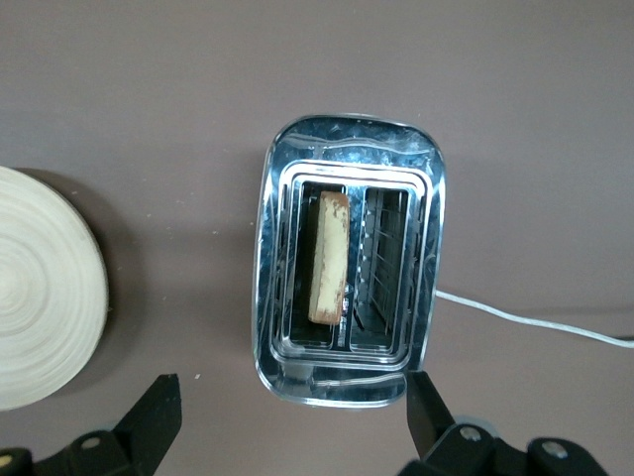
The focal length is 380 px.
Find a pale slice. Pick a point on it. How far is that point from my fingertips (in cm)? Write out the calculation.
Where the fingertips would meet: at (294, 379), depth ≈ 16.4 cm
Pale slice: at (329, 270), depth ≈ 27.4 cm
Forward = object depth - fingertip depth = 27.4 - 16.4 = 11.0 cm
Right of the fingertips ≈ 1.8 cm
Down from the fingertips ≈ -3.8 cm
Straight-line distance = sqrt(forward^2 + right^2 + down^2) = sqrt(11.0^2 + 1.8^2 + (-3.8)^2) = 11.8 cm
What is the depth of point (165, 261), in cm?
48.9
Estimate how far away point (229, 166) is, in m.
0.478
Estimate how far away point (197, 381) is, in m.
0.508
